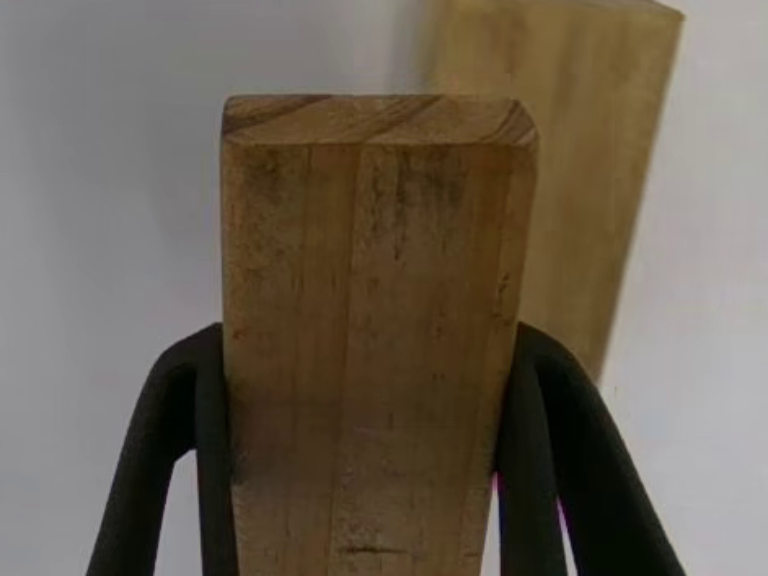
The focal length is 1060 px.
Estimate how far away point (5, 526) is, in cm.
22.8
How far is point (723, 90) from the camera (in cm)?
18.7
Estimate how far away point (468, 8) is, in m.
0.15
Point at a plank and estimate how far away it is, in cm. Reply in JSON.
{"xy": [375, 185], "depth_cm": 11.5}
